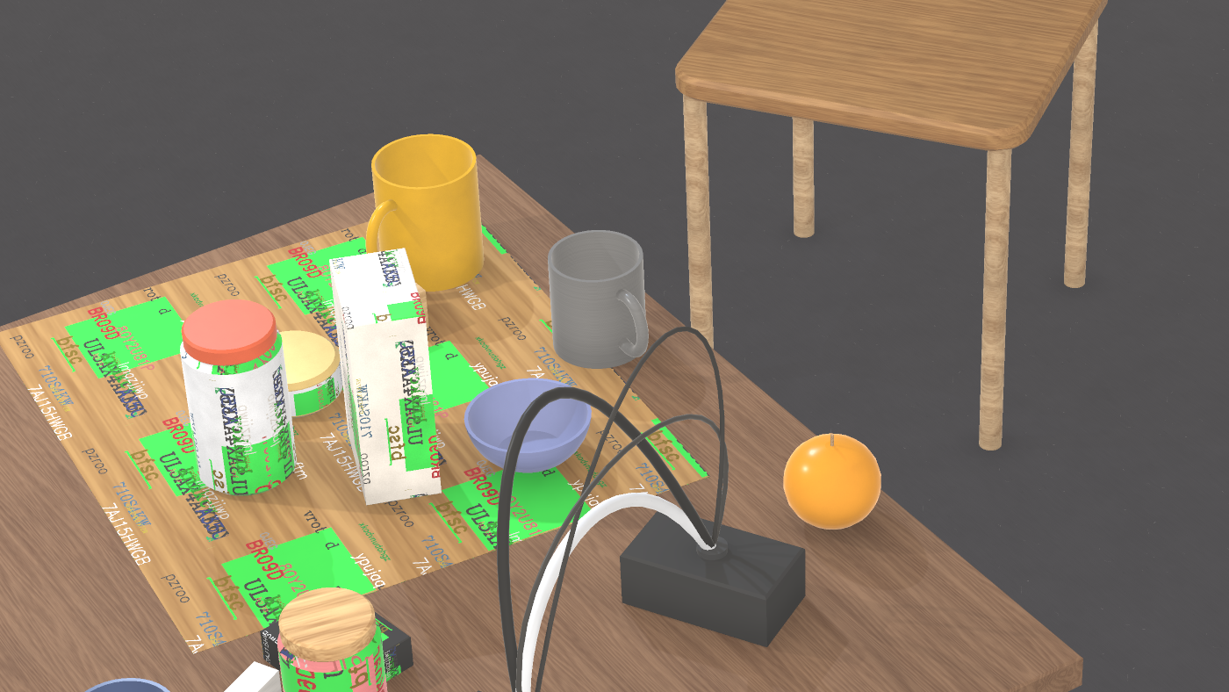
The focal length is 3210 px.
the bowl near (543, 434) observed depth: 2.60 meters
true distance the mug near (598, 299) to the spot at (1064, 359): 1.59 meters
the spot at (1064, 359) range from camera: 4.11 meters
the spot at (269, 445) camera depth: 2.53 meters
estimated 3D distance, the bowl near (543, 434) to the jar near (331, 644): 0.47 meters
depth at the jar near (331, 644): 2.17 meters
